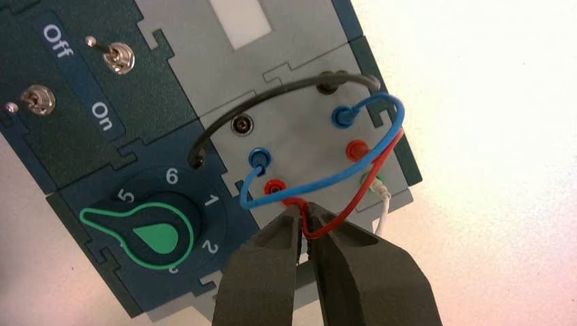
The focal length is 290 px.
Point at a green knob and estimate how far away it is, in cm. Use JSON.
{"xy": [153, 234], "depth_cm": 16.5}
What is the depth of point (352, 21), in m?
0.168
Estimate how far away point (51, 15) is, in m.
0.160
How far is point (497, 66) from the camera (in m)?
0.258
